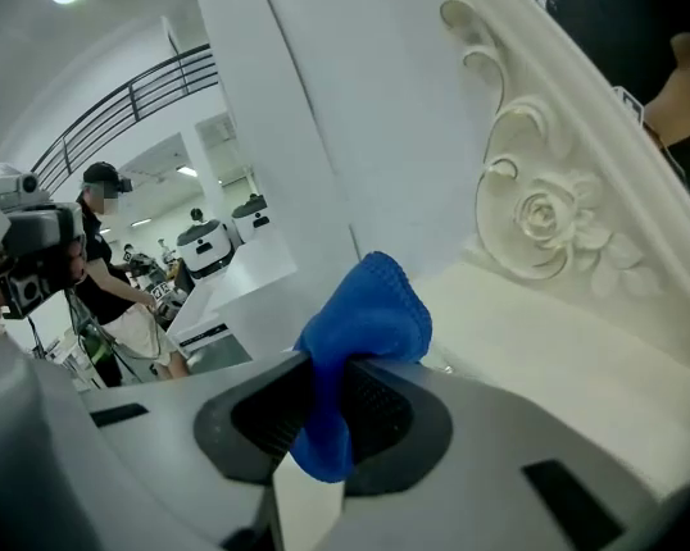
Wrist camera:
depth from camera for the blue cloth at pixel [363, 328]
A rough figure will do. 102 mm
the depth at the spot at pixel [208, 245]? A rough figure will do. 1645 mm
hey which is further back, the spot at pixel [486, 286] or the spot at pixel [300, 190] the spot at pixel [300, 190]
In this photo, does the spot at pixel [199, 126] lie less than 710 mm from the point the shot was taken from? no
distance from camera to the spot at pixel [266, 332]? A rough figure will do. 738 mm
